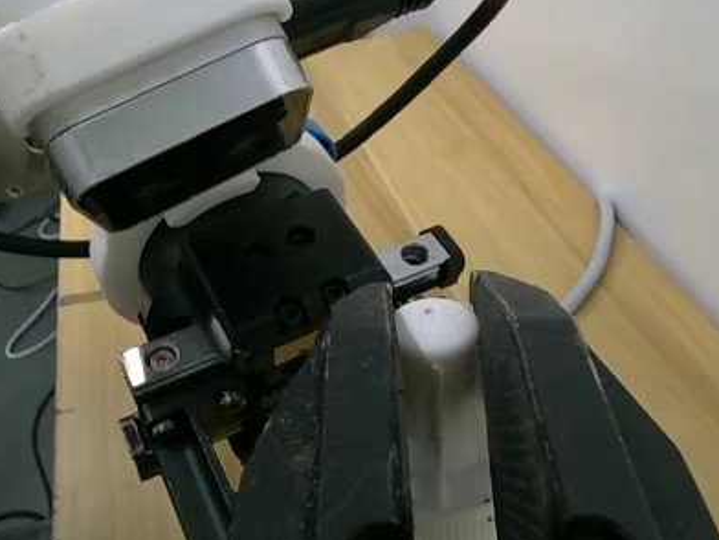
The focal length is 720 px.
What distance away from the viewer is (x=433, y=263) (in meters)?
0.156

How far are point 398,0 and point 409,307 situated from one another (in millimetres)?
65

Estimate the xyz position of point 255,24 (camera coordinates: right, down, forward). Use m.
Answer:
(-0.016, -0.037, 0.107)

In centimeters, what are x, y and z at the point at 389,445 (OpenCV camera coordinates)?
(0.3, 1.6, 6.6)

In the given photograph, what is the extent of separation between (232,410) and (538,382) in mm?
87

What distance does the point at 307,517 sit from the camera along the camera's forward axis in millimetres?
63

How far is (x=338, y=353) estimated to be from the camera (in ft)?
0.259

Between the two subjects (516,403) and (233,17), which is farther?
(233,17)

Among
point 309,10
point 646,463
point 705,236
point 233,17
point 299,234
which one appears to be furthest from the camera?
point 705,236

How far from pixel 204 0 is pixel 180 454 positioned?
0.085 meters

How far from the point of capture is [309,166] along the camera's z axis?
0.173m

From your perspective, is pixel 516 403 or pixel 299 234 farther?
pixel 299 234

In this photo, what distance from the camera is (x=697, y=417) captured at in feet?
0.910

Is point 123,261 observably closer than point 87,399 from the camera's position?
Yes

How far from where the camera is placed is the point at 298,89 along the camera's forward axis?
0.109 m

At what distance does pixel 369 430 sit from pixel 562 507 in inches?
0.72

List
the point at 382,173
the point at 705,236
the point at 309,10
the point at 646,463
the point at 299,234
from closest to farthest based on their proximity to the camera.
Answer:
the point at 646,463, the point at 309,10, the point at 299,234, the point at 705,236, the point at 382,173

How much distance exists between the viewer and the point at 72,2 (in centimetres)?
10.2

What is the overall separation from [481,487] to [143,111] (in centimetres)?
7.5

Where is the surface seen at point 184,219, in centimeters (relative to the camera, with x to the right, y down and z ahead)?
(-3.9, -1.1, 16.0)

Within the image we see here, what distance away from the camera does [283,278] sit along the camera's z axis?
147 mm

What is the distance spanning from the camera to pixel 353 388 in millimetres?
73
